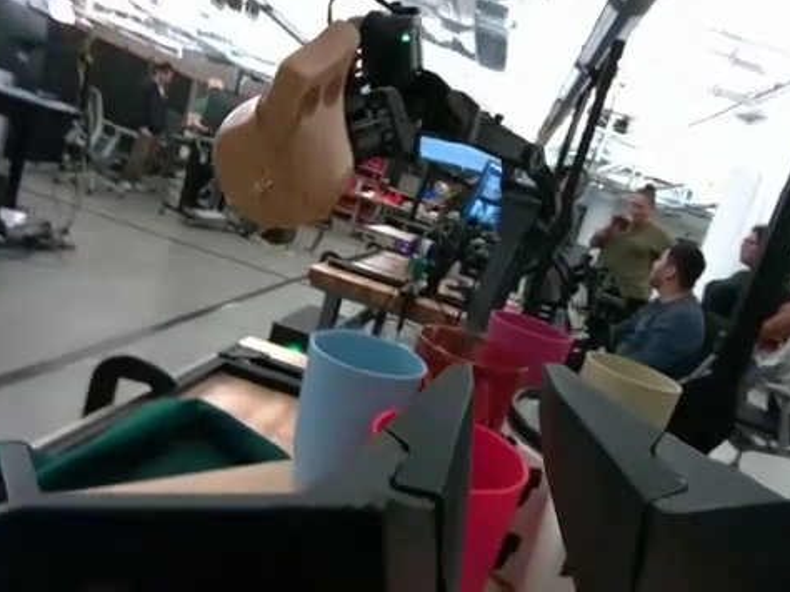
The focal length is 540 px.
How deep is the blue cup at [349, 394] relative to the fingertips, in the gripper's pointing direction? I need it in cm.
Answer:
18.8
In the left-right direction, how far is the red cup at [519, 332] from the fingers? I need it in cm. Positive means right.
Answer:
3.4
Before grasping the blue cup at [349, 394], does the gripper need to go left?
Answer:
yes
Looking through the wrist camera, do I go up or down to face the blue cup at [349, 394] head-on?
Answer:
down
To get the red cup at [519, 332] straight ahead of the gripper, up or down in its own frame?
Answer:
down
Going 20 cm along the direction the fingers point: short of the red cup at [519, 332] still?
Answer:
yes
